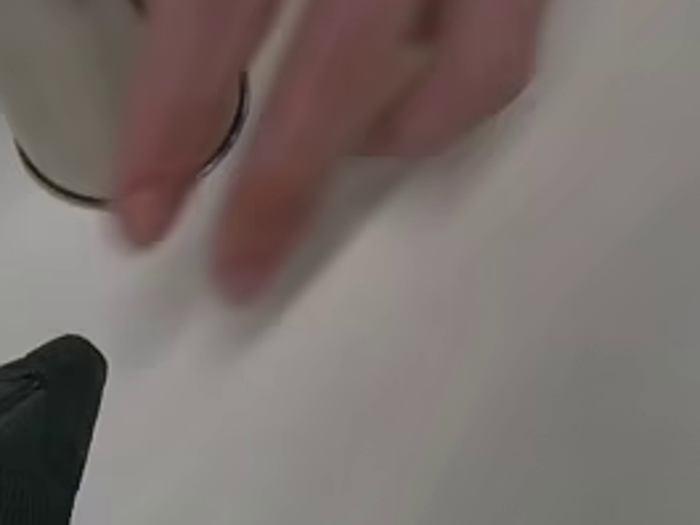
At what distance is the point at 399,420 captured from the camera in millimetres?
203

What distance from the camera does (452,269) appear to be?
216 mm

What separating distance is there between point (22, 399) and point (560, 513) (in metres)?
0.126

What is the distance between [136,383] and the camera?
0.704 feet

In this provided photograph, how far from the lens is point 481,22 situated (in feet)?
0.648

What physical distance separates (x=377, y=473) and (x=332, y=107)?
6.9 cm

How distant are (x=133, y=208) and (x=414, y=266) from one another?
5.9cm

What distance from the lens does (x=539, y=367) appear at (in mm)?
203

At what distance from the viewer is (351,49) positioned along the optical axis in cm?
18.9

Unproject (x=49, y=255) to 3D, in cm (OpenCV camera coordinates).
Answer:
(-6.6, -0.1, 23.2)

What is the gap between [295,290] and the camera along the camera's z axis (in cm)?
22.0

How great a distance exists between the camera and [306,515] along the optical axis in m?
0.196

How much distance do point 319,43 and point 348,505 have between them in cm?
8.6

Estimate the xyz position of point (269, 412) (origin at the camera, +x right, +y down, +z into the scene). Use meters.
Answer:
(-0.016, 0.030, 0.208)

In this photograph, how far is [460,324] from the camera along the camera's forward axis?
0.210 m

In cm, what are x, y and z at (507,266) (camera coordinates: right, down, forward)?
(3.2, 0.1, 21.4)
